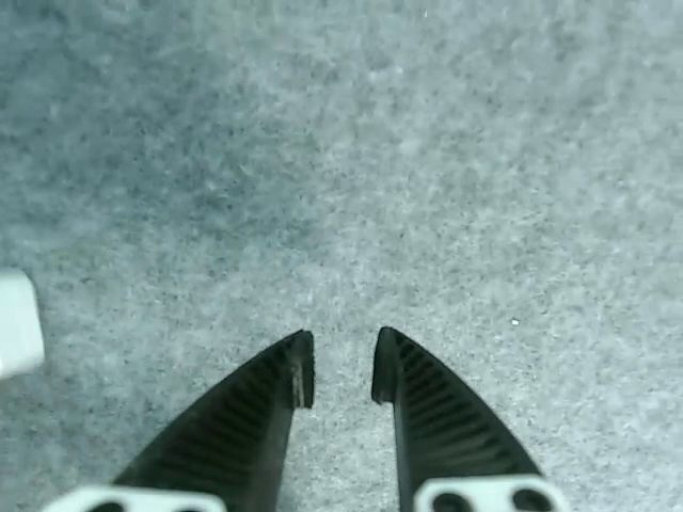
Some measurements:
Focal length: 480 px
Find the distance between pixel 323,89 and the small white rounded plastic block at 16,319.
A: 25.0 centimetres
B: 36.2 centimetres
C: 17.3 centimetres
D: 11.9 centimetres
D
Between pixel 174,141 and pixel 449,43, how far is it?
A: 4.8 centimetres
B: 2.7 centimetres
C: 8.5 centimetres
D: 1.5 centimetres
C
Tell me how far into the scene the small white rounded plastic block at 16,319 sits, measured from the camera.
A: 7.0 centimetres
B: 15.1 centimetres
C: 32.8 centimetres
D: 71.0 centimetres
B
